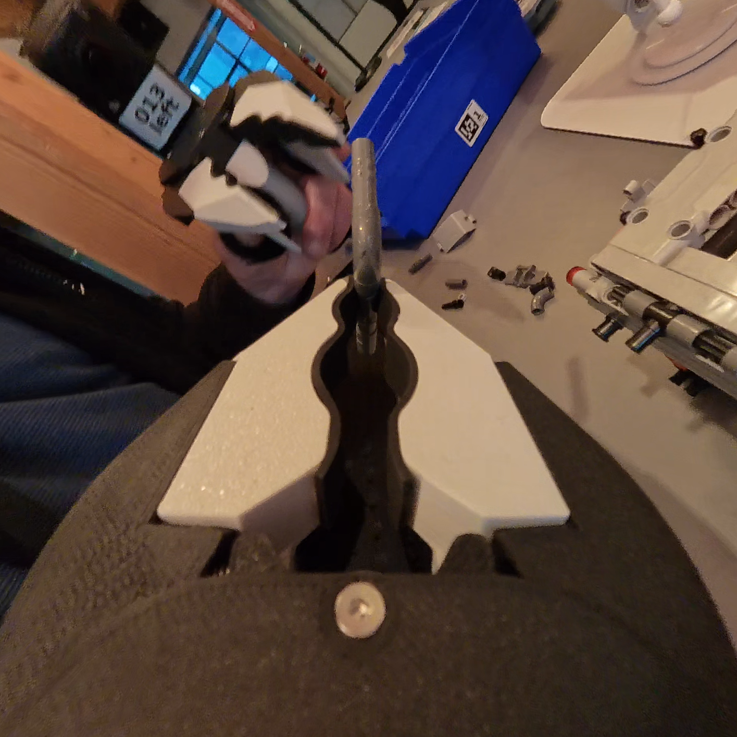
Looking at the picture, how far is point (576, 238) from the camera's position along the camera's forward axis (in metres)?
0.29

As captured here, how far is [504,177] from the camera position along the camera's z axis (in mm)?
400

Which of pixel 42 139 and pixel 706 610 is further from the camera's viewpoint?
pixel 42 139

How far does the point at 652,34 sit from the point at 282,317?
382mm

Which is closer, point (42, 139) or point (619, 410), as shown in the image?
point (619, 410)

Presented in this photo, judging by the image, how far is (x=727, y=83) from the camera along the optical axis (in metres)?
0.25

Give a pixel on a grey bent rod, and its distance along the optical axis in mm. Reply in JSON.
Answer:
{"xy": [363, 199], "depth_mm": 111}

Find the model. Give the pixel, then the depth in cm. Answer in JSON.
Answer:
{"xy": [732, 280], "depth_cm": 10.6}

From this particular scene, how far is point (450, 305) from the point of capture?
0.37 metres

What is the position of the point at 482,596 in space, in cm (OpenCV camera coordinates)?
(1.4, 2.7, 5.4)

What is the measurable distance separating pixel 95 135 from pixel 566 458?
905 mm

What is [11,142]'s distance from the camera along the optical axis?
0.61 meters

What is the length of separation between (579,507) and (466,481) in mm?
17

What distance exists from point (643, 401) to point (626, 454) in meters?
0.03

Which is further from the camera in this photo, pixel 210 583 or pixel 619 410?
pixel 619 410

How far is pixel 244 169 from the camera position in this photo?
0.24m

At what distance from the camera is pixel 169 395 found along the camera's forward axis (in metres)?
0.33

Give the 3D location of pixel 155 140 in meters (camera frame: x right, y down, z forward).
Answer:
(-0.135, -0.146, 0.250)

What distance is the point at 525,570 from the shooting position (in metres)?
0.06
